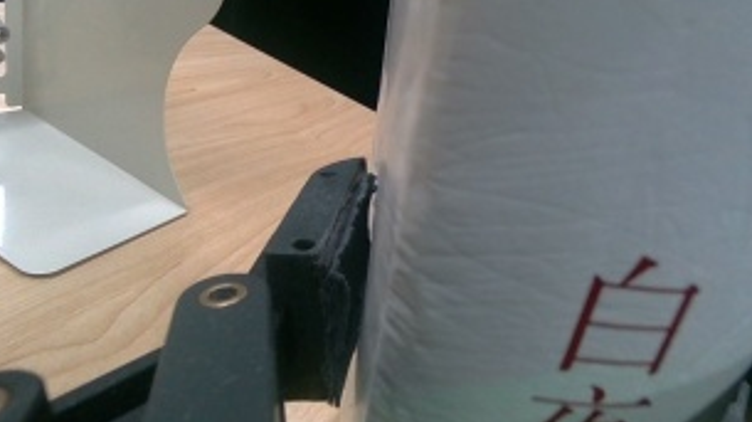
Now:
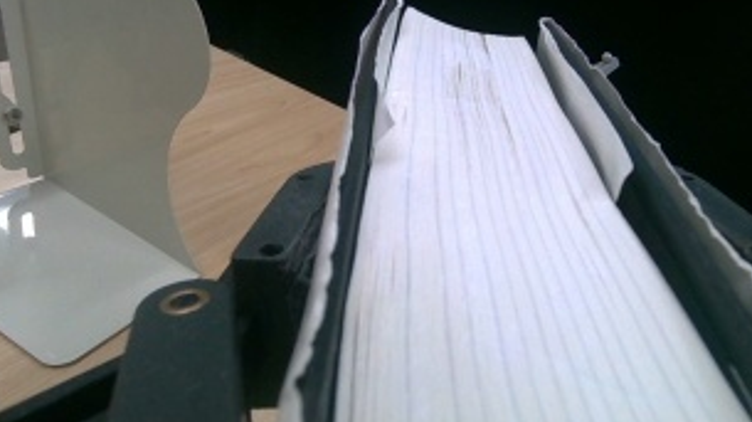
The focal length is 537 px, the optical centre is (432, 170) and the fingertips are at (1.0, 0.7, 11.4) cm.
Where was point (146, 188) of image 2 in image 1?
[138, 117]
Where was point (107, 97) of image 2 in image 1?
[107, 18]
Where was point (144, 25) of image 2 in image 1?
out of view
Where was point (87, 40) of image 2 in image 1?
out of view
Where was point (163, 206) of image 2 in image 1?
[155, 141]
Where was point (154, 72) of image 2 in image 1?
out of view
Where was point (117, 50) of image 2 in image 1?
out of view
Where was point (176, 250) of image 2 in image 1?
[164, 186]
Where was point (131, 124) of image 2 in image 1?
[131, 47]
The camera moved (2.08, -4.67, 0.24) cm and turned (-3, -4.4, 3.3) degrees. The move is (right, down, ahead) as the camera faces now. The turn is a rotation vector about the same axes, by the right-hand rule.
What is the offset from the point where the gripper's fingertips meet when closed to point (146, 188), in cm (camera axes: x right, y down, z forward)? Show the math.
In image 1: (138, 117)
Lens distortion: small
With the camera's turn undone = (138, 117) rotated by (3, 4.4, -3.3) degrees = (185, 106)
Shift in y = 106 − 188 = -82 px
Pixels from centre = 106 − 170 = -64 px
Depth = (focal length × move down − pixels from centre × move ahead) ÷ shift = (537 × (-4.67) − (-64) × 0.24) ÷ (-82) = (-2507.79 − (-15.36)) ÷ (-82) = -2492.43 ÷ (-82) = 30.4 cm
Right of the camera = (x − centre x) × depth ÷ focal length = (146 − 432) × 30.4 ÷ 537 = -16.2 cm
Down from the camera = (y − centre y) × depth ÷ focal length = (188 − 170) × 30.4 ÷ 537 = 1.0 cm
From the fingertips = (right, down, depth) − fingertips = (-16.2, 1.0, 30.4) − (1.0, 0.7, 11.4) = (-17.2, 0.3, 19.0) cm
Between the fingers? no
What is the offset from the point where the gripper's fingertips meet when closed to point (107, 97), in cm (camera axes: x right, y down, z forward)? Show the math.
In image 1: (107, 18)
Lens distortion: small
With the camera's turn undone = (107, 18) rotated by (3, 4.4, -3.3) degrees = (148, 12)
Shift in y = 12 − 97 = -85 px
Pixels from centre = 12 − 170 = -158 px
Depth = (focal length × move down − pixels from centre × move ahead) ÷ shift = (537 × (-4.67) − (-158) × 0.24) ÷ (-85) = (-2507.79 − (-37.92)) ÷ (-85) = -2469.87 ÷ (-85) = 29.1 cm
Right of the camera ≈ -17.8 cm
Down from the camera ≈ -4.0 cm
From the fingertips = (right, down, depth) − fingertips = (-17.8, -4.0, 29.1) − (1.0, 0.7, 11.4) = (-18.8, -4.7, 17.7) cm
Between the fingers? no
